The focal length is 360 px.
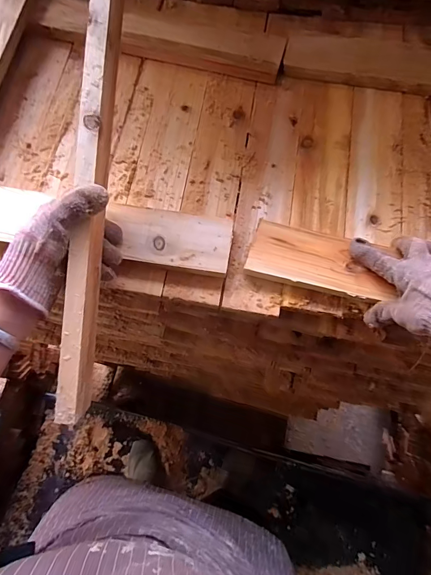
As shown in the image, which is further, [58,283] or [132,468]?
[132,468]

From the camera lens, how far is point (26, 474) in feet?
3.723

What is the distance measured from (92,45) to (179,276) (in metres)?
0.254

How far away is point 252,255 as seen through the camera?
443 millimetres

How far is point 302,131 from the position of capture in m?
0.526

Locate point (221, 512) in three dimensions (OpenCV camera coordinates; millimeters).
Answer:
(11, 414, 650)

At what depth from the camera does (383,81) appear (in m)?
0.546

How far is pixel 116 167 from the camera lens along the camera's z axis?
493 mm

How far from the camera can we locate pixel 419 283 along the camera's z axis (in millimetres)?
374

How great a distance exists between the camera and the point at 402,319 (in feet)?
1.280

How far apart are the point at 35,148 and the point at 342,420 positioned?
2003 mm

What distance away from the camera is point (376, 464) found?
1869 millimetres

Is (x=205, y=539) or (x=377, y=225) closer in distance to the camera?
(x=205, y=539)

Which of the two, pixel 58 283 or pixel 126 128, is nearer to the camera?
pixel 58 283

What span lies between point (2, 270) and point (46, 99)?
12.85 inches

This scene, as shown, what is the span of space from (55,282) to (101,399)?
1612 millimetres

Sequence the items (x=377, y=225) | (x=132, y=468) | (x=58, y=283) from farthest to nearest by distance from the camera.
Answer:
(x=132, y=468)
(x=377, y=225)
(x=58, y=283)

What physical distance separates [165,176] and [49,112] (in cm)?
19.6

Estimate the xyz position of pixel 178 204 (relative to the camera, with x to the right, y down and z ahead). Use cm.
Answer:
(-4.9, -11.1, 48.4)

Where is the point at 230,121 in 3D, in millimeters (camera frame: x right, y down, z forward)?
(21, -241, 528)

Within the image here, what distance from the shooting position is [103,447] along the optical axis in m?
1.123

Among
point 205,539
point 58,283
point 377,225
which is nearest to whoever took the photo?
point 58,283

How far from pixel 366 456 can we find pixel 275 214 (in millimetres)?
1880
